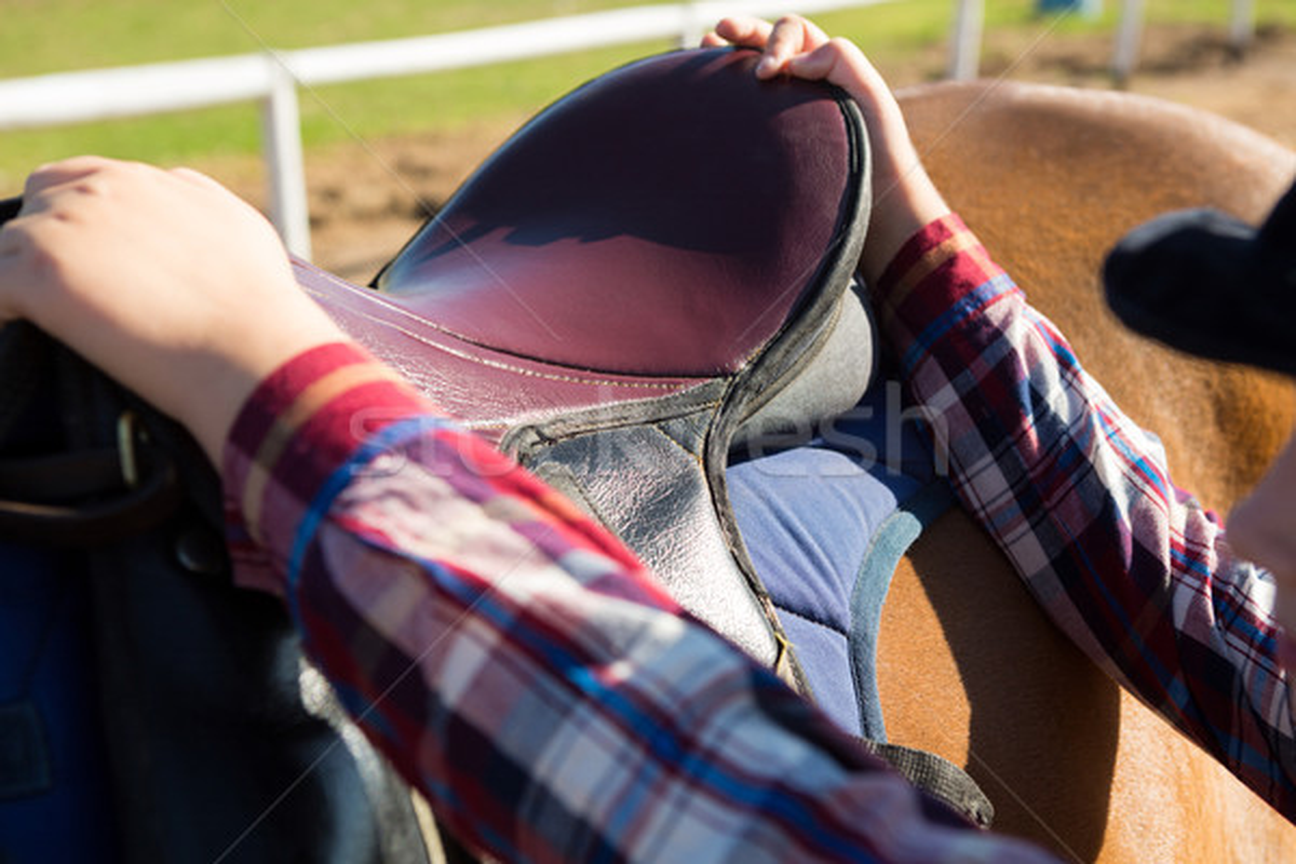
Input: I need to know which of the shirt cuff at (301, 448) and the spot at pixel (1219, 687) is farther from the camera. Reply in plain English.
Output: The spot at pixel (1219, 687) is farther.
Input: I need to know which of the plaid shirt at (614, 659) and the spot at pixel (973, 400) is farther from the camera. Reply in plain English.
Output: The spot at pixel (973, 400) is farther.
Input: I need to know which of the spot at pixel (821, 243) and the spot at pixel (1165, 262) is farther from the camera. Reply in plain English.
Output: The spot at pixel (821, 243) is farther.
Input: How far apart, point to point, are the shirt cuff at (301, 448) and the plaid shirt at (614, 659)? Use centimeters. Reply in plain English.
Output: 17.9 cm
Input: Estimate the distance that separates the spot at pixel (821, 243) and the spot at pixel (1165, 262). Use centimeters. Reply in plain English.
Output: About 43.8 cm apart.
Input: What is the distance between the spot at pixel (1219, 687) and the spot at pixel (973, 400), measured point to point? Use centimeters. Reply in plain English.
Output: My estimate is 25.2 cm.
